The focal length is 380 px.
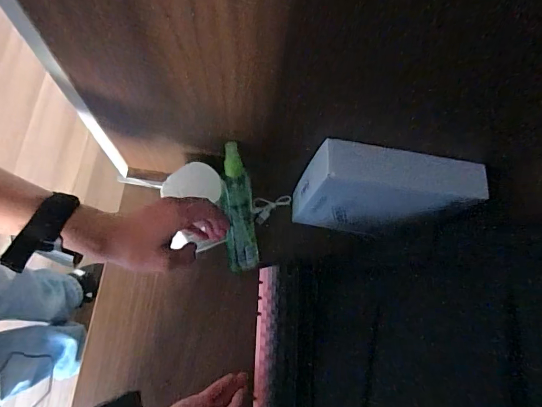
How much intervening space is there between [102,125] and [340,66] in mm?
319

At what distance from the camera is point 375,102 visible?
15.46 inches

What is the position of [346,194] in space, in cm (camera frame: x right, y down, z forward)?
(10.1, -1.2, 50.4)

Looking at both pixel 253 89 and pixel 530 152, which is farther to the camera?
pixel 530 152

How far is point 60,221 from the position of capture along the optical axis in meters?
0.368

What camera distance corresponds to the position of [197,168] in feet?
1.709

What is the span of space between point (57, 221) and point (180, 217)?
0.118 meters

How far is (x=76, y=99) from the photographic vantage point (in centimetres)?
42.5

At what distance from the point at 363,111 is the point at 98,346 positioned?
483mm

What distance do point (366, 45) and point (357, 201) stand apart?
23.2cm

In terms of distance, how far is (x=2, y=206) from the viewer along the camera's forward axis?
0.349 meters

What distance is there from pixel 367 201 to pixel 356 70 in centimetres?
19.7

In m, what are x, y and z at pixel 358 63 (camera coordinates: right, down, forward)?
(0.078, -0.124, 0.340)

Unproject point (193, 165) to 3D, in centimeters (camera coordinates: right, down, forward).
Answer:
(-10.6, -5.2, 52.4)

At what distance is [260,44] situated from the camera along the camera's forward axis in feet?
1.058

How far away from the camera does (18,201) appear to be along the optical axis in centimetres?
35.1

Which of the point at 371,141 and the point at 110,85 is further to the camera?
the point at 371,141

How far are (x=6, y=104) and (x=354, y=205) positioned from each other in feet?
4.828

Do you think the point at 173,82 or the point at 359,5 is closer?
the point at 359,5

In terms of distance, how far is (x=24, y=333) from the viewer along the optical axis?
2.903 feet

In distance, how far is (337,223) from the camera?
1.948ft

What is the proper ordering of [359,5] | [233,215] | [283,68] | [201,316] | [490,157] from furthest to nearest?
[201,316], [233,215], [490,157], [283,68], [359,5]

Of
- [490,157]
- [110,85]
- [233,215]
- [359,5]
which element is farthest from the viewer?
[233,215]
